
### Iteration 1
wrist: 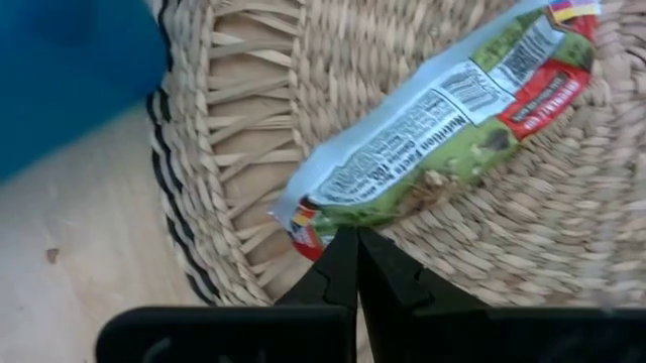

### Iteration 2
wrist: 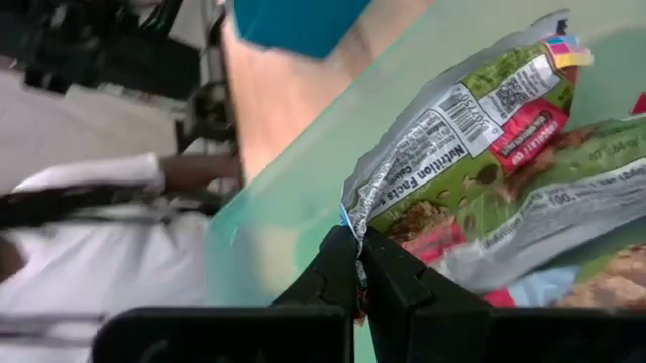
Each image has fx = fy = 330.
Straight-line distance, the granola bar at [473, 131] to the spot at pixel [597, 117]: 65 mm.
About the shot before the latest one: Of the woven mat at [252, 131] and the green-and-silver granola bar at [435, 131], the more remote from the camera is the woven mat.
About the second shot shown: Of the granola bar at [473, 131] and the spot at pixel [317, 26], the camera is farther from the spot at pixel [317, 26].
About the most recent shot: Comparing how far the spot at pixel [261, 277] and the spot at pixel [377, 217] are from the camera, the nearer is the spot at pixel [377, 217].
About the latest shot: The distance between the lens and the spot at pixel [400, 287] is 66 mm.
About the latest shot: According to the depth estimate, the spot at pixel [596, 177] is 100 mm from the camera.
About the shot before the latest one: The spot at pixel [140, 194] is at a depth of 145 mm.
